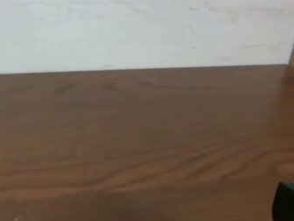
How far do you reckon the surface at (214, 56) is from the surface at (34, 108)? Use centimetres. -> Roughly 41 cm.
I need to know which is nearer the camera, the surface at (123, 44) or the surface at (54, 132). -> The surface at (54, 132).
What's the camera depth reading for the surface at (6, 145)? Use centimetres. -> Roughly 37 cm.
